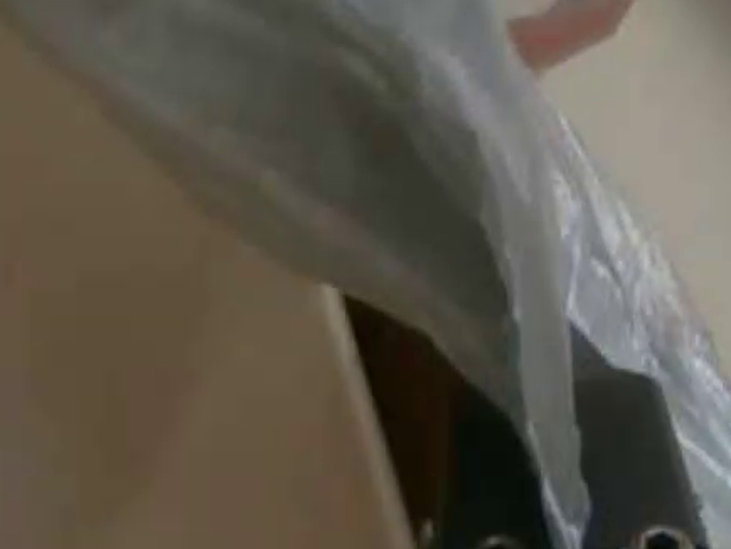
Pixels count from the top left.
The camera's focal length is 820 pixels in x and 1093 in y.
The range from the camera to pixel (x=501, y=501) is 4in.
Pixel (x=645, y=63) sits 13in from the camera.
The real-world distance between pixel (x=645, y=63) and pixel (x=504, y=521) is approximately 11in.
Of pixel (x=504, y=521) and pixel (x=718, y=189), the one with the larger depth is pixel (x=718, y=189).
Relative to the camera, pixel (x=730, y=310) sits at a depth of 11in.
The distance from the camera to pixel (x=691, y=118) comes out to 12in.
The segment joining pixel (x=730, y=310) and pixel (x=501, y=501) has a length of 9in.
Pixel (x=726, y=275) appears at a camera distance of 12in.
